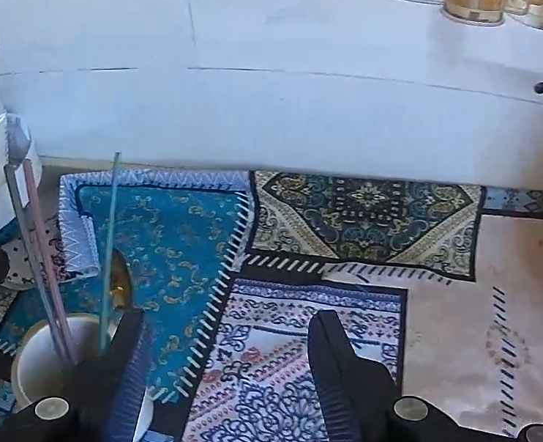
Camera-to-point (x=473, y=211) range, in cm?

43.3 centimetres

what is distance between point (x=335, y=94) and point (x=522, y=46)
Use cm.

17.7 centimetres

Point (x=473, y=211) and point (x=96, y=264): distance, in cm?

39.7 centimetres

the depth at point (x=107, y=50), in cm?

40.9 centimetres

Is point (x=536, y=310) located more distant from the camera compared to point (x=522, y=46)?

Yes

